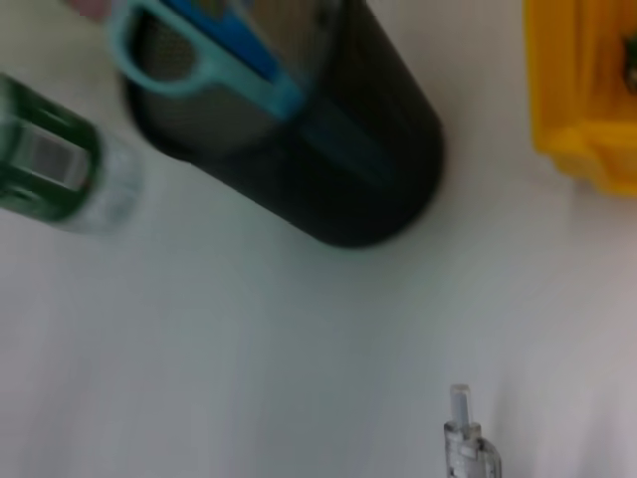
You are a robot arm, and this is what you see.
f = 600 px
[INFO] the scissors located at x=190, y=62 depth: 20.2 cm
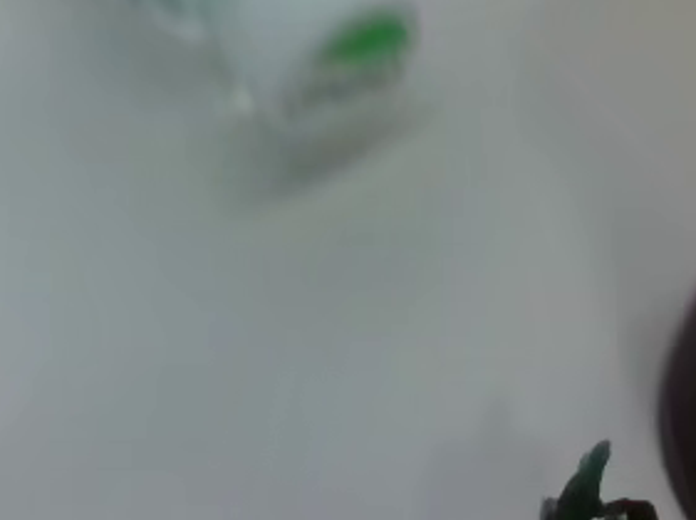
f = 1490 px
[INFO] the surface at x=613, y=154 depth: 28.5 cm
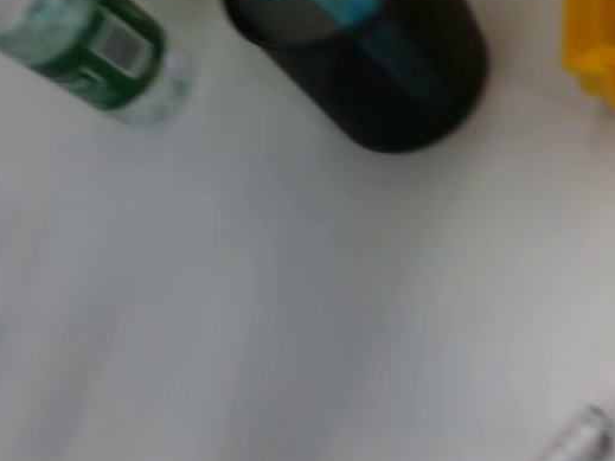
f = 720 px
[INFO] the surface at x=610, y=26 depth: 25.8 cm
